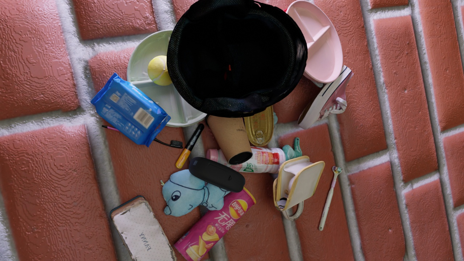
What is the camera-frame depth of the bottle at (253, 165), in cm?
83.5
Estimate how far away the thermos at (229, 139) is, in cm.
78.0
